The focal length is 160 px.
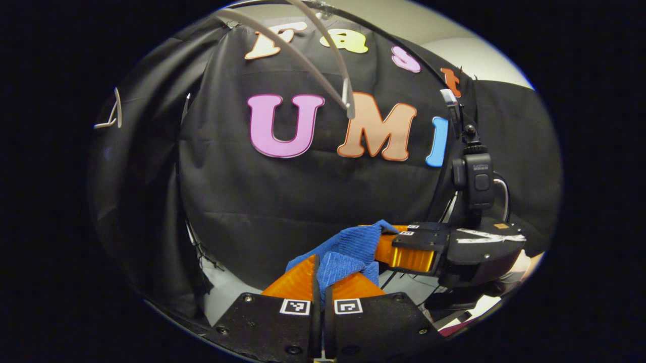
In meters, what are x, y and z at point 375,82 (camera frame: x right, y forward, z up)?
(0.208, 0.499, 0.457)

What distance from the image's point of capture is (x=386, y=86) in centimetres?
50.7

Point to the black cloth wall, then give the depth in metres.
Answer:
(313, 191), 0.614 metres

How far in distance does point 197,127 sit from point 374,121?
73.6 cm

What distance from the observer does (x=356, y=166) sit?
0.609 meters

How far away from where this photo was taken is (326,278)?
90 mm

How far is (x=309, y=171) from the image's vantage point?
590 millimetres

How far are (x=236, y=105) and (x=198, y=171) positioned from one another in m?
0.348

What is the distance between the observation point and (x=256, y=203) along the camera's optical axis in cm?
59.2

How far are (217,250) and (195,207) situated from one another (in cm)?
29.2

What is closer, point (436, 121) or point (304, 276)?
point (304, 276)

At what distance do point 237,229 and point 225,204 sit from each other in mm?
137

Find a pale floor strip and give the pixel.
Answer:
(227, 297)

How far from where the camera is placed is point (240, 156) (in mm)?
548

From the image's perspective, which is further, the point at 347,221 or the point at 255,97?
the point at 347,221

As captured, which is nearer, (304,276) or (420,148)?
(304,276)

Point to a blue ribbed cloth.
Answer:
[348,252]

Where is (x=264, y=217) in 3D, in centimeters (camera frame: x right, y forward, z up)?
(-23.9, 61.7, -15.3)

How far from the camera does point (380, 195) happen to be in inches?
26.20

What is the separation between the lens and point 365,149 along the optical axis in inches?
23.04
